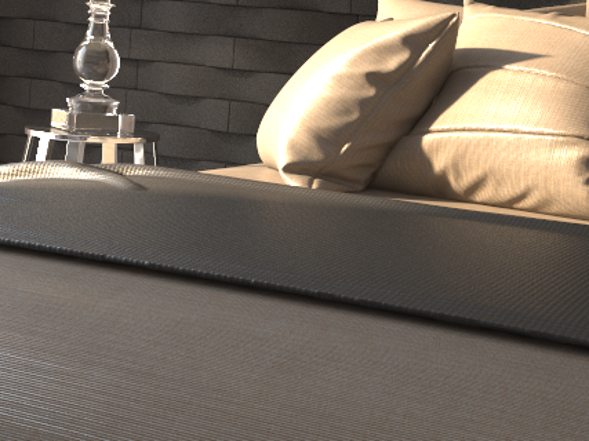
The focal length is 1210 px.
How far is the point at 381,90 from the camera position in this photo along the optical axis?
2.39m

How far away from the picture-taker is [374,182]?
8.11ft

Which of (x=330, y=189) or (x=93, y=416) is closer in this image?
(x=93, y=416)

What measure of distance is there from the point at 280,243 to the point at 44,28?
270 cm

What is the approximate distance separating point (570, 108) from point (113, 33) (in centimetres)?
218

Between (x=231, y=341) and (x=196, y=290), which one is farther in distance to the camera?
(x=196, y=290)

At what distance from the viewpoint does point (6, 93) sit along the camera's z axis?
4.35 m

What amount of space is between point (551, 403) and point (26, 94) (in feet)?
10.8

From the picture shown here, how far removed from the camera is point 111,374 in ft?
4.65

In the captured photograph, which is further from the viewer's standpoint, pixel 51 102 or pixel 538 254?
pixel 51 102

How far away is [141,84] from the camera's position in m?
4.07

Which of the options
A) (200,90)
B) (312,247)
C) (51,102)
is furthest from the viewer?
(51,102)

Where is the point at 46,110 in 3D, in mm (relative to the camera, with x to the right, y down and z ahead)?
(-830, -378, 4279)

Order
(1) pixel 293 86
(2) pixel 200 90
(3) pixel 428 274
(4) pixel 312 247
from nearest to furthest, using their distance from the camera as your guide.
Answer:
1. (3) pixel 428 274
2. (4) pixel 312 247
3. (1) pixel 293 86
4. (2) pixel 200 90

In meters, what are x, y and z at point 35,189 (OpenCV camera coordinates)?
(-0.43, -0.06, 2.13)

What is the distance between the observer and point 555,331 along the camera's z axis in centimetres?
136

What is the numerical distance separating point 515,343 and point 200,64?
269 cm

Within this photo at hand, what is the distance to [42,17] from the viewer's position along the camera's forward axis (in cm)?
426

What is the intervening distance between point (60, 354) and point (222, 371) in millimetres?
207

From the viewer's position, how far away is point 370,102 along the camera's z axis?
2384 mm

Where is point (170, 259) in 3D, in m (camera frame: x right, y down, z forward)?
(-0.16, 0.05, 1.63)

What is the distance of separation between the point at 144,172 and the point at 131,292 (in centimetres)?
80

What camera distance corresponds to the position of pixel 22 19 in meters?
4.26
